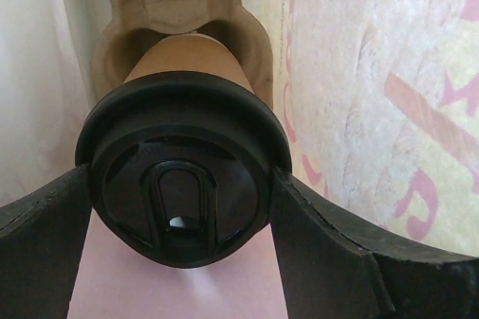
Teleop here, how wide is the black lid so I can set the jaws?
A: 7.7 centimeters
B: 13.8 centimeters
A
